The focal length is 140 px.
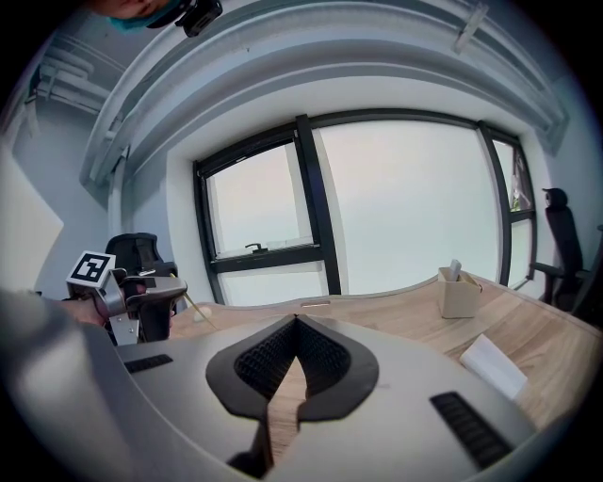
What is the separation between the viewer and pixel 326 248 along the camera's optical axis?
76.7 centimetres

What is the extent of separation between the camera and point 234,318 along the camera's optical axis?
0.478 meters

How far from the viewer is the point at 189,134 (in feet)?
1.984

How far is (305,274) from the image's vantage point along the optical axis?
88.6 cm

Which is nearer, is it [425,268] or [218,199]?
[425,268]

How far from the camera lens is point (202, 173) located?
0.879m

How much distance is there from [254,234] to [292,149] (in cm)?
61.9

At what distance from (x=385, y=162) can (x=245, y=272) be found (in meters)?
1.177

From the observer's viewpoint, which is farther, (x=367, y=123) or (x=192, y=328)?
(x=367, y=123)

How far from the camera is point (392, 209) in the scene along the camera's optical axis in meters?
0.761

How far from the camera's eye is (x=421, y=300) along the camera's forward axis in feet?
1.150

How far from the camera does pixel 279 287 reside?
928 millimetres

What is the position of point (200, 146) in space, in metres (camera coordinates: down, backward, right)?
(-0.671, -0.741, -0.697)

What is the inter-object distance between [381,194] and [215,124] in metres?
1.067

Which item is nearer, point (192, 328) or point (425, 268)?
point (192, 328)

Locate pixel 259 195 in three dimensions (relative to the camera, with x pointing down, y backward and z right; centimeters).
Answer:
(-32.4, -90.0, -28.2)

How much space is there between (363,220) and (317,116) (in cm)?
72.5

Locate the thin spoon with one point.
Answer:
(195,307)
